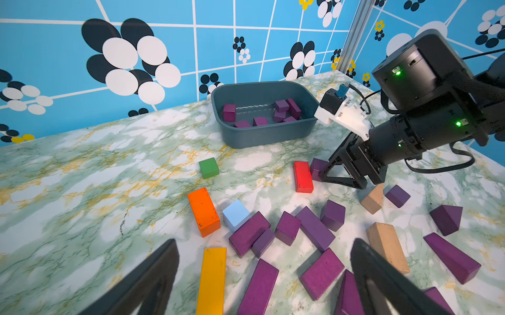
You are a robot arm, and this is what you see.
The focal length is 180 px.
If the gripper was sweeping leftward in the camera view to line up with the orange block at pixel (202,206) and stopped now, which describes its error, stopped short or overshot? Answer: stopped short
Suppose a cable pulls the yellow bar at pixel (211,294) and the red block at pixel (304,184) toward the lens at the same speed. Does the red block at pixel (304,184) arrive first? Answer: no
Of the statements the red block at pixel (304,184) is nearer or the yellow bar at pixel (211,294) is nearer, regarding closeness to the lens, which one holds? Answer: the yellow bar is nearer
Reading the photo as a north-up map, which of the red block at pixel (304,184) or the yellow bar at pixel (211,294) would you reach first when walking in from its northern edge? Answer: the red block
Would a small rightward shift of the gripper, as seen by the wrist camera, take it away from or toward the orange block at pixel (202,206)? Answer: away from
